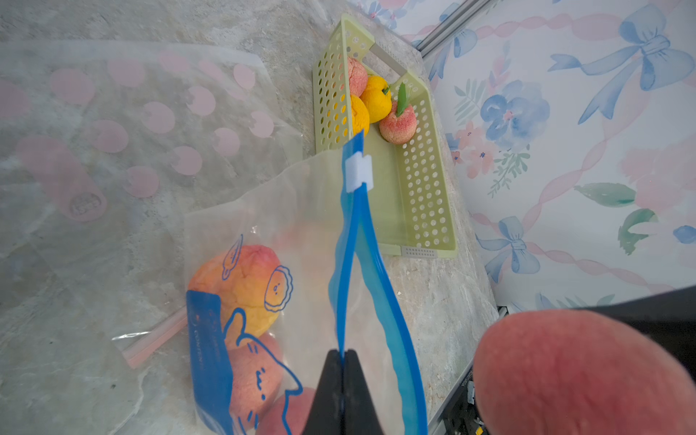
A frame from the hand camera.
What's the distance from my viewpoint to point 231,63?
approximately 27.4 centimeters

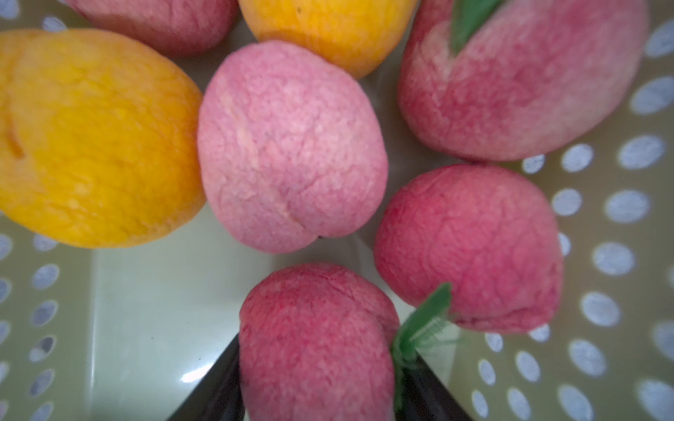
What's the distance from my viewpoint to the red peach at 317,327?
approximately 6.9 centimeters

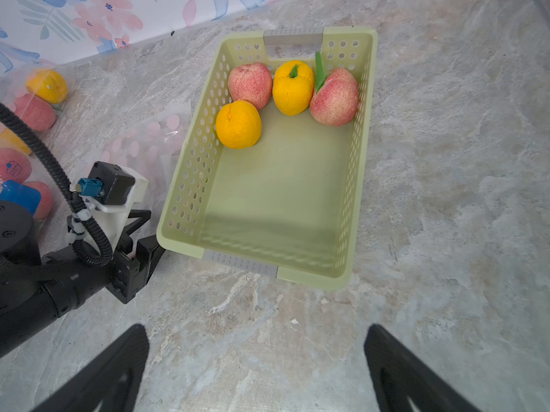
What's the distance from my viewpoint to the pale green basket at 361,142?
approximately 25.6 centimeters

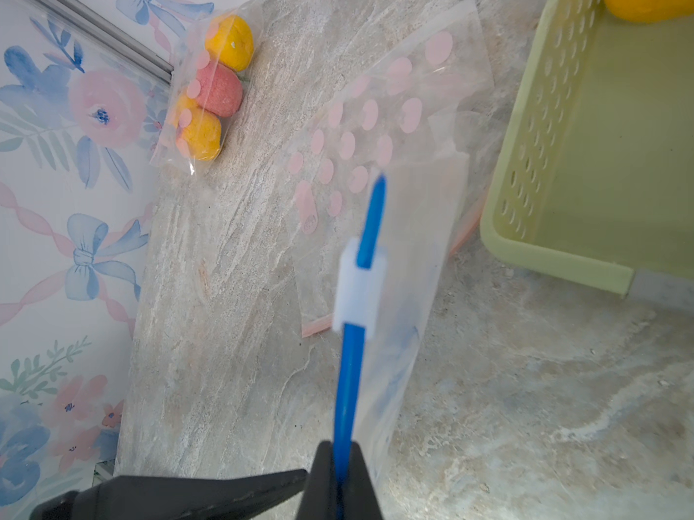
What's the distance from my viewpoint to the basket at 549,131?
approximately 21.2 centimeters

